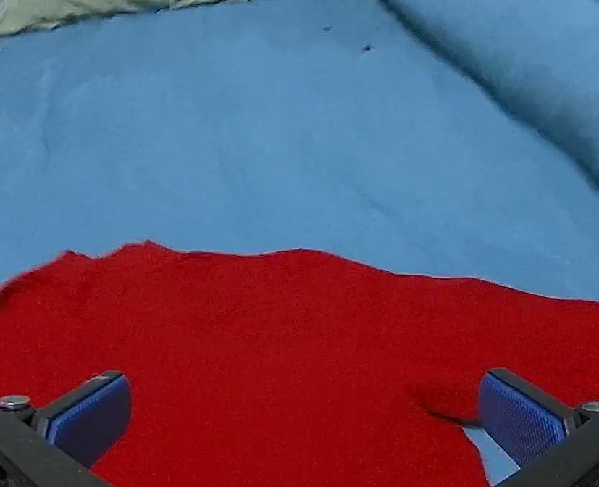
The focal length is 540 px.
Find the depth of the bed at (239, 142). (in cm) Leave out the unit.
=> 60.5
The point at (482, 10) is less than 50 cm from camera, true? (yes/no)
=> no
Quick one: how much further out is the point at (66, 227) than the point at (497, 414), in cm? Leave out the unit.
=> 35.7
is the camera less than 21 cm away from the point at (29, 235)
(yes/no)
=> no
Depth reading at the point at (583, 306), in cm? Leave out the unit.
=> 39.3
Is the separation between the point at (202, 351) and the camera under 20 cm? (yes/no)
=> no
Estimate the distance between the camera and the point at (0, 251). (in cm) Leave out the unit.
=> 45.7
